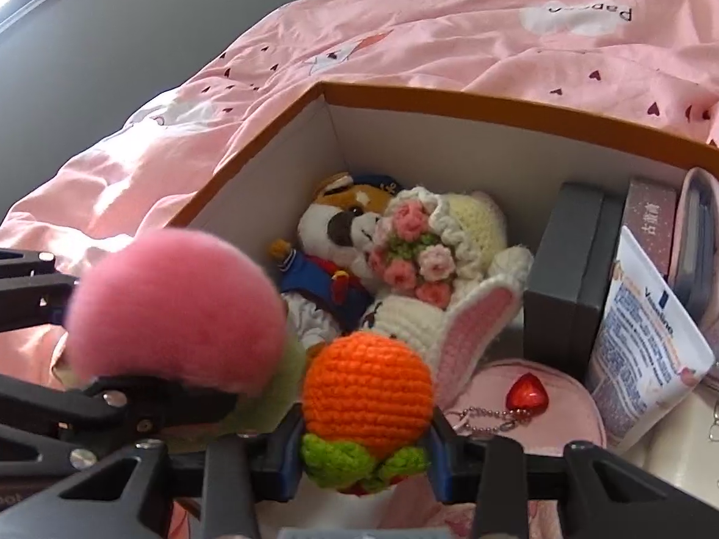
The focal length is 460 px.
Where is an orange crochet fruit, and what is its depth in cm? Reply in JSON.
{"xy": [368, 395], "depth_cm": 11.6}
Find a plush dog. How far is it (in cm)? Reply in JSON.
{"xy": [328, 282], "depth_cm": 24.7}
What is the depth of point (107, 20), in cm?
108.4
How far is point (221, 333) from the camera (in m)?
0.139
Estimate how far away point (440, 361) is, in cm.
19.3
